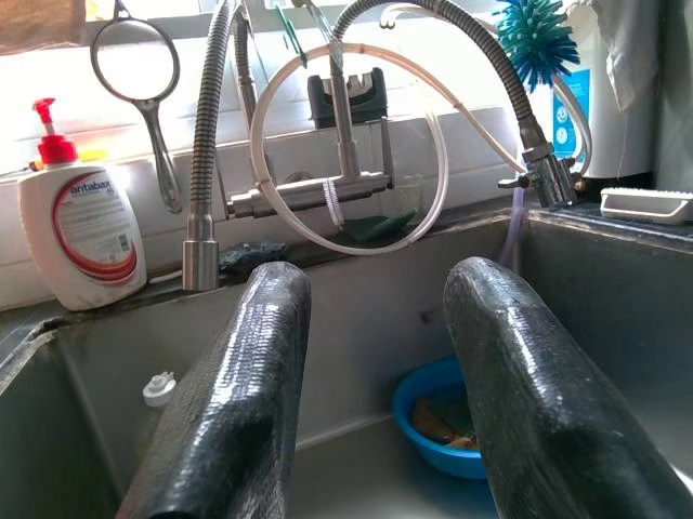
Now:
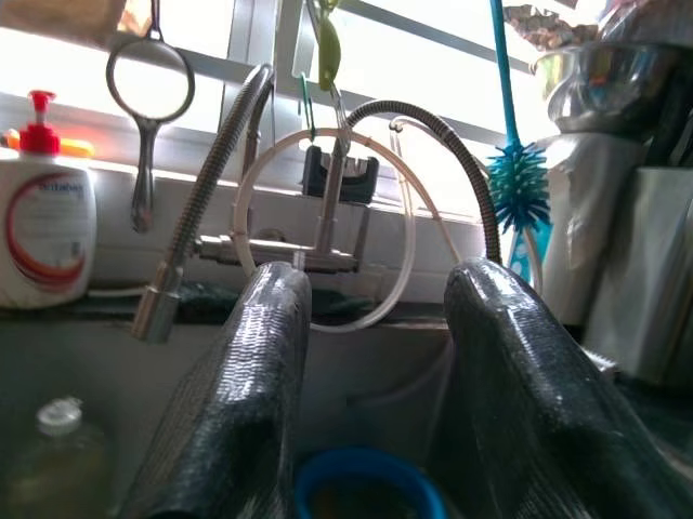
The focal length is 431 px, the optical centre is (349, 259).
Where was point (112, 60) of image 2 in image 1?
[93, 52]
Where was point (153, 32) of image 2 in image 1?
[120, 12]
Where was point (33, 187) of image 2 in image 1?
[65, 193]
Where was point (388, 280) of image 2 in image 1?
[427, 189]
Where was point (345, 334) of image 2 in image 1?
[399, 250]
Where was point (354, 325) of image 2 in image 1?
[406, 240]
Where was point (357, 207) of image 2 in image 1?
[375, 124]
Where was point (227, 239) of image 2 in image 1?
[256, 192]
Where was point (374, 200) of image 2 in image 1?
[389, 112]
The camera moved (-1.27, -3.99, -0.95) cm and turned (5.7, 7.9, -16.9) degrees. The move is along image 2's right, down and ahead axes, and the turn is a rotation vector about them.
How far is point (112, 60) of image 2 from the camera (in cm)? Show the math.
Same point in image 1: (93, 52)
Lens distortion: small
With the camera's turn undone = (93, 52) rotated by (-5.7, -7.9, 16.9) degrees = (93, 12)
Parallax in y = 12 - 60 = -48 px
Pixels from centre = 12 - 259 = -247 px
Depth = (focal length · move down - pixels from centre · move ahead) / parallax = (431 · (-3.99) - (-247) · (-0.95)) / (-48) = (-1719.69 - 234.65) / (-48) = -1954.34 / (-48) = 40.7 cm
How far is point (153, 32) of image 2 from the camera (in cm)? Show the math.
Same point in image 1: (120, 12)
Lens distortion: small
With the camera's turn undone = (120, 12) rotated by (-5.7, -7.9, 16.9) degrees = (135, -14)
Parallax in y = -14 - 32 = -46 px
Pixels from centre = -14 - 259 = -273 px
Depth = (focal length · move down - pixels from centre · move ahead) / parallax = (431 · (-3.99) - (-273) · (-0.95)) / (-46) = (-1719.69 - 259.35) / (-46) = -1979.04 / (-46) = 43.0 cm
